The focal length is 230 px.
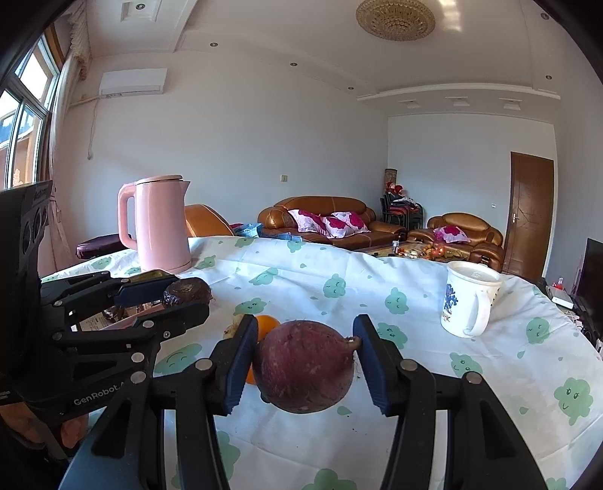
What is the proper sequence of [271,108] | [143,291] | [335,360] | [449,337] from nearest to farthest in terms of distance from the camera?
[335,360] < [143,291] < [449,337] < [271,108]

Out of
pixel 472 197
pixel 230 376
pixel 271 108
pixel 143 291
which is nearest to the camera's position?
pixel 230 376

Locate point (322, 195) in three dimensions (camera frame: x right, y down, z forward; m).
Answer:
(0.278, -0.992, 3.488)

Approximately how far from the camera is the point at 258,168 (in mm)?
2752

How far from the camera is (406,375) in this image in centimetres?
6.8

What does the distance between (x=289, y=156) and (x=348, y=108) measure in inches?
63.58

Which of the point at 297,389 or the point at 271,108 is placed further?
the point at 271,108

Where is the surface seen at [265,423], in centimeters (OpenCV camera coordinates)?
(-3.3, 13.9, 15.9)

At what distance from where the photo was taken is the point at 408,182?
4071 mm

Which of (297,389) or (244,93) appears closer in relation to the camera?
(297,389)

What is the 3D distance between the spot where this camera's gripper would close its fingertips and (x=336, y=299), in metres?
0.273

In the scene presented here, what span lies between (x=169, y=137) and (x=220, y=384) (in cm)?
276.3

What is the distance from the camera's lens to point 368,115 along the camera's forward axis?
370.7 centimetres

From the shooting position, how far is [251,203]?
9.267 feet

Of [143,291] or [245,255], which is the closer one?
[143,291]

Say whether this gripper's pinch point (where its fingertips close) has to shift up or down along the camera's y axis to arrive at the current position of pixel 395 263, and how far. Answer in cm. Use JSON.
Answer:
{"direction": "up", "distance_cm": 2.9}

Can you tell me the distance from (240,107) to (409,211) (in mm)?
3097

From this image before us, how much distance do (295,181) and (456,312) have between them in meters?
3.118

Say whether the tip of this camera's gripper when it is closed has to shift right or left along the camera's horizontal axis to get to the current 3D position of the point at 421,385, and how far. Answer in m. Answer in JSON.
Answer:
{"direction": "right", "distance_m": 0.038}

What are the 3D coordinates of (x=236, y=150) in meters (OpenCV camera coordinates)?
(-0.824, -1.332, 2.516)

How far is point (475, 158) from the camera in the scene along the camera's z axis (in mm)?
2931

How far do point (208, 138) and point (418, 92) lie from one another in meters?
3.261

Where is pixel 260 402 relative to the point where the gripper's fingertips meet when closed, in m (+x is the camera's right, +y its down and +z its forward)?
(-0.041, 0.096, 0.053)

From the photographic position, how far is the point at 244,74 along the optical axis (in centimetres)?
219.9

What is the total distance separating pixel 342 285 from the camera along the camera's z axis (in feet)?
1.438

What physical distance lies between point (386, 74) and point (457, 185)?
225.9cm

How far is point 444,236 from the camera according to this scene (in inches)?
114.12
